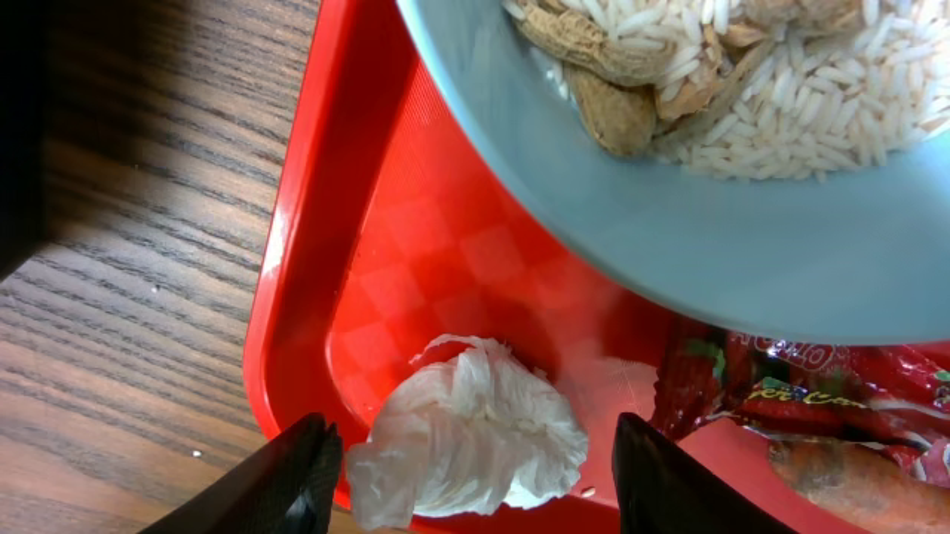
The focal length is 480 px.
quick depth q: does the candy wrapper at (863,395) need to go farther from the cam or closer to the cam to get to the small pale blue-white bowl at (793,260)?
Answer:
closer
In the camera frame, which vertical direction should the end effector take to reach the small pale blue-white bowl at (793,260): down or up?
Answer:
up
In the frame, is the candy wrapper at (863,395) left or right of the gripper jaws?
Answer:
right
